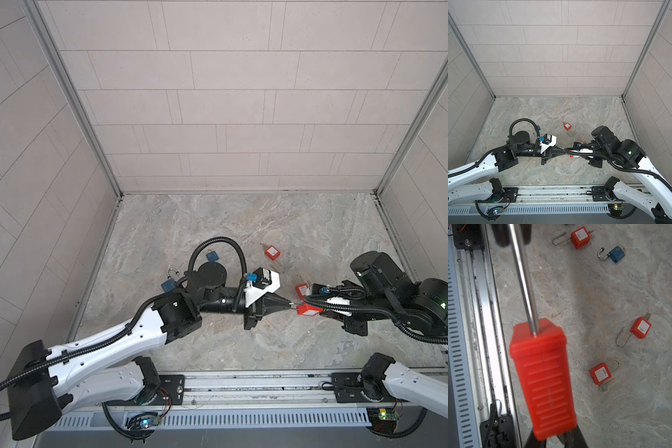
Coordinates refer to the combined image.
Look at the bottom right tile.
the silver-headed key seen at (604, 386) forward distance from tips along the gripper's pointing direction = 7.8 inches
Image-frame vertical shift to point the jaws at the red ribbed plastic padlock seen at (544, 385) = up
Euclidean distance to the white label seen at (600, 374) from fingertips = 10.6 inches
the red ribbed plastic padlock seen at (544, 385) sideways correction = left: 0.1 inches
